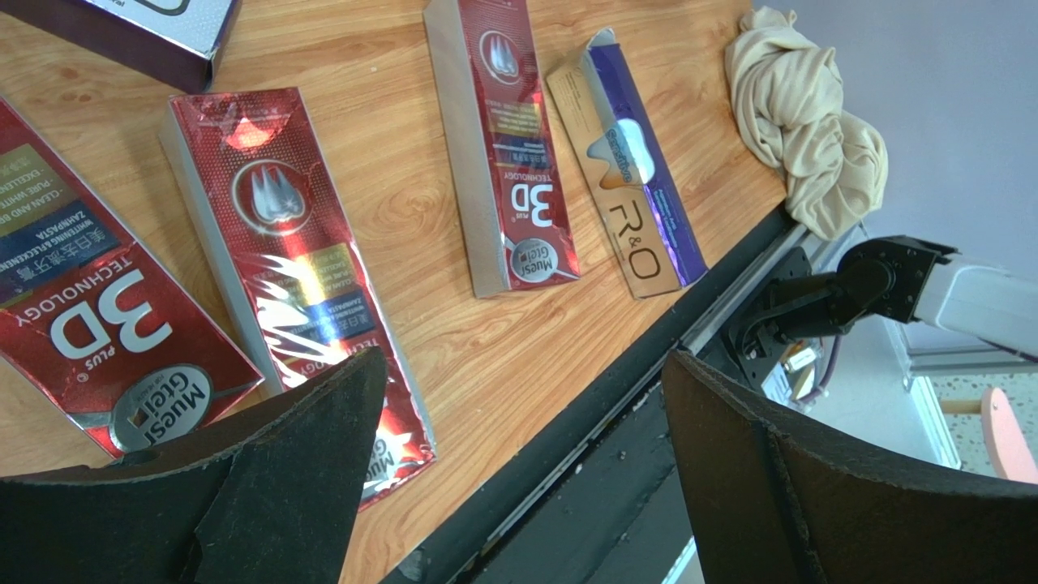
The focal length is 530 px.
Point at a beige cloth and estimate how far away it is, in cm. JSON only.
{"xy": [805, 136], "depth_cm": 55.7}
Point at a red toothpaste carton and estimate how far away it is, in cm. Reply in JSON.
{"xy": [239, 143], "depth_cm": 22.9}
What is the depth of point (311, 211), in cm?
24.4
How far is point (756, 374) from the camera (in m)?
0.50
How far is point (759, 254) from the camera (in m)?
0.59
